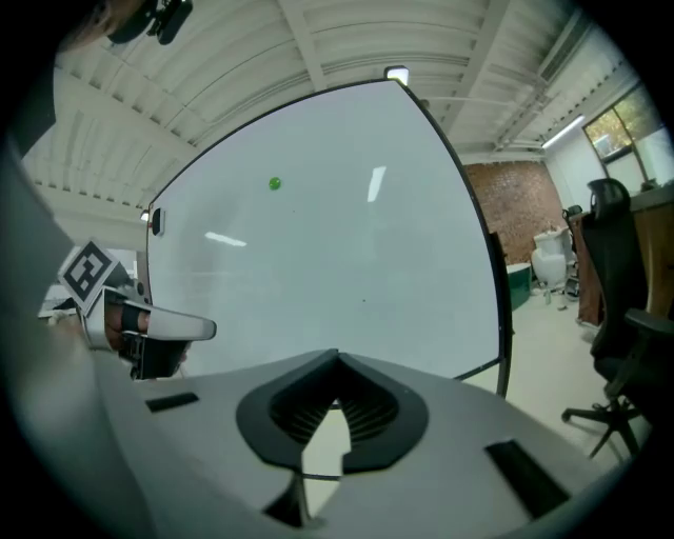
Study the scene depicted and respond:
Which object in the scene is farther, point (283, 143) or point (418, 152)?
point (283, 143)

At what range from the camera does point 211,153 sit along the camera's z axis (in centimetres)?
41.5

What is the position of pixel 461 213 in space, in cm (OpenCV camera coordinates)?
(28.2, -12.1, 29.4)

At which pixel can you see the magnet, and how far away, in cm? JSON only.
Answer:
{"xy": [275, 182], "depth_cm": 36.2}

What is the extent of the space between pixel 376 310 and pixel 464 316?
207 millimetres

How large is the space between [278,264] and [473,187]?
19.66 inches

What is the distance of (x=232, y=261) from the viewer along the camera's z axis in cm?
37.5

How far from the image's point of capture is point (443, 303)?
30.1cm

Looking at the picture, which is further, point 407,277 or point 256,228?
point 256,228

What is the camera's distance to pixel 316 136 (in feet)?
1.152

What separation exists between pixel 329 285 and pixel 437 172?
364mm

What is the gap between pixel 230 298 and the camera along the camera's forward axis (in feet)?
1.233

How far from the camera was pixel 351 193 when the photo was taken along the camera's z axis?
0.333 meters

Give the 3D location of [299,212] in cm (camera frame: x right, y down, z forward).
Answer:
(-8.4, -12.6, 35.0)

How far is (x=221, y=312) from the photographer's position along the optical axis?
38.2 centimetres

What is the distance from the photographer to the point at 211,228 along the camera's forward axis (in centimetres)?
39.3

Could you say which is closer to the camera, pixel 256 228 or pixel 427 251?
pixel 427 251

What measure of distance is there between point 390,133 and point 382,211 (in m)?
0.222
